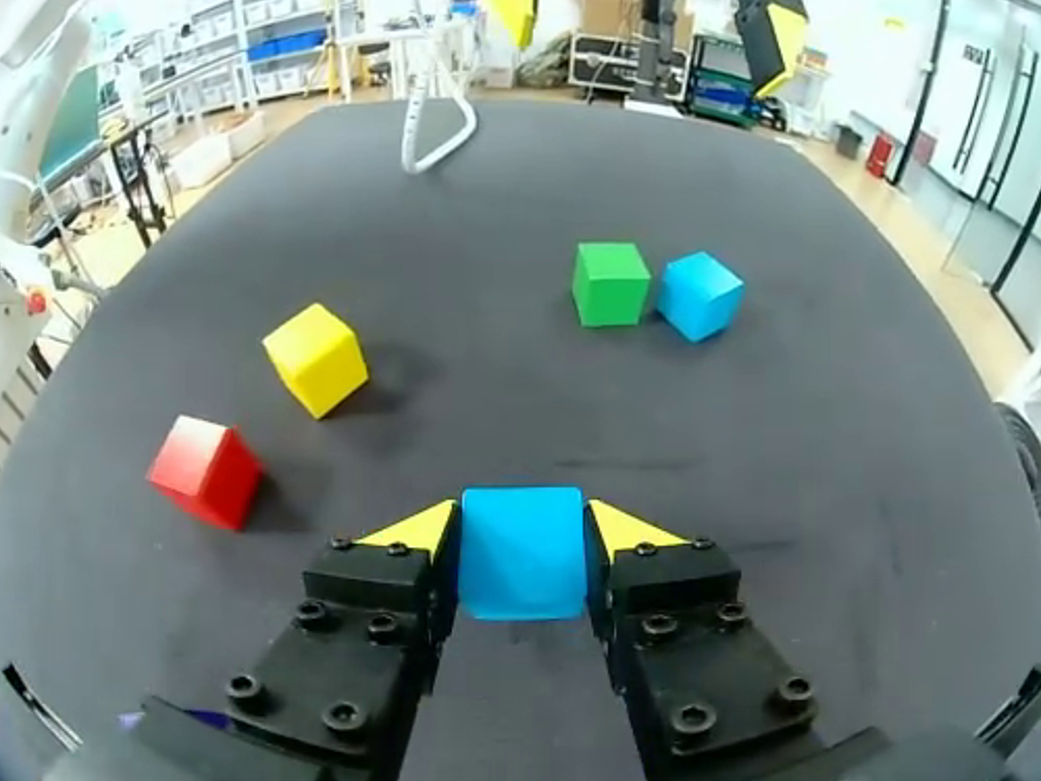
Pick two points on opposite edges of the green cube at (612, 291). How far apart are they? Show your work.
True size ~ 4.0 cm
Endpoints: (612, 244), (612, 325)
Size in the image = 325 - 244 = 81 px
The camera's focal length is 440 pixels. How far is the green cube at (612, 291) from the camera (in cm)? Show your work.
Depth = focal length * true size / size in the image = 440 * 4.0 / 81 = 21.7 cm
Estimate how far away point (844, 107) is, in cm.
323.1
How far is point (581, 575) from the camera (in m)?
0.089
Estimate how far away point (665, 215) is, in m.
0.305
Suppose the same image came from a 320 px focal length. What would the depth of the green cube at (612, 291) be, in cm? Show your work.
Depth = focal length * true size / size in the image = 320 * 4.0 / 81 = 15.8 cm
